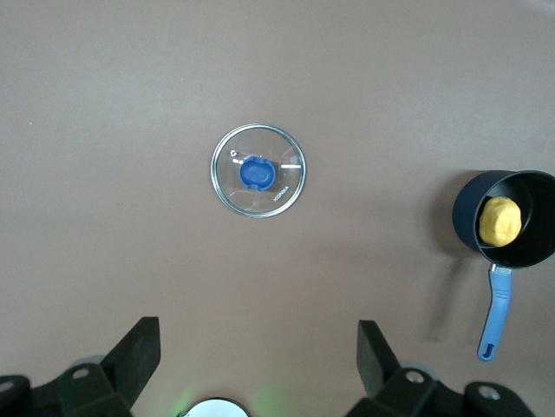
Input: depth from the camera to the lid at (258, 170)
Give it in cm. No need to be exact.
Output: 56
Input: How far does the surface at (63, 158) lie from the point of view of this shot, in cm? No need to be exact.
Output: 61
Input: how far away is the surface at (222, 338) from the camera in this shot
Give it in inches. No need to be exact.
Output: 27
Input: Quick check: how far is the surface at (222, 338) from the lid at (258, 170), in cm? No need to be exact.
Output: 36
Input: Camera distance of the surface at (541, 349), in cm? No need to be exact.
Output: 70
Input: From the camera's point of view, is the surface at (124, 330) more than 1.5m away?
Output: nope
